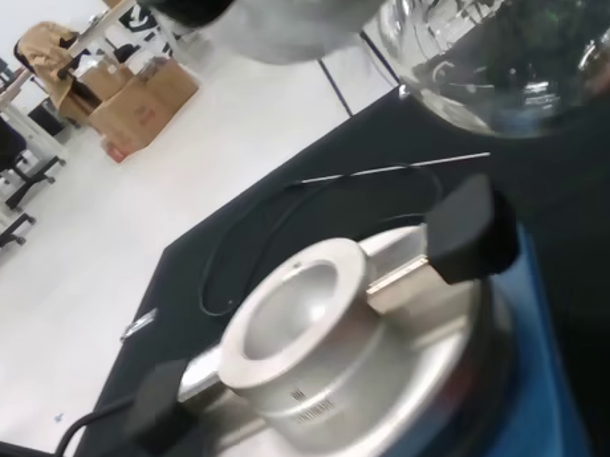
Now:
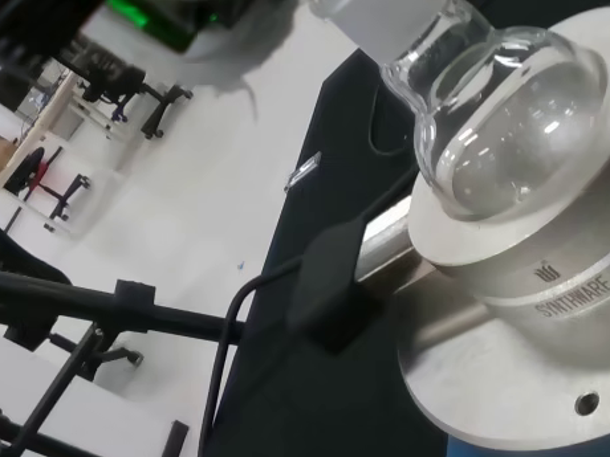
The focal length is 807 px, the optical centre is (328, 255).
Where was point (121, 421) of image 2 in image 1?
out of view
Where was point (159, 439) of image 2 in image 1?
out of view
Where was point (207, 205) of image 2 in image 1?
[29, 353]
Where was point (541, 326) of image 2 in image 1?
[295, 430]
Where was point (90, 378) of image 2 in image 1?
out of view
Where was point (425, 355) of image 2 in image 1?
[222, 454]
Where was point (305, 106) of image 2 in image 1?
[143, 262]
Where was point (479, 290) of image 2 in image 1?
[259, 408]
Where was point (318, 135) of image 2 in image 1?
[156, 294]
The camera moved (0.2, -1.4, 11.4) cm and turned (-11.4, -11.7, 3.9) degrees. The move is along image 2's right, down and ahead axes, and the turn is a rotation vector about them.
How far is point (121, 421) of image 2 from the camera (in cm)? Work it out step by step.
Match in image 1: out of view, so can't triangulate
Depth ~ 230.9 cm
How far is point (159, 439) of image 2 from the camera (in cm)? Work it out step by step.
Match in image 1: out of view, so can't triangulate
Depth ~ 236.2 cm
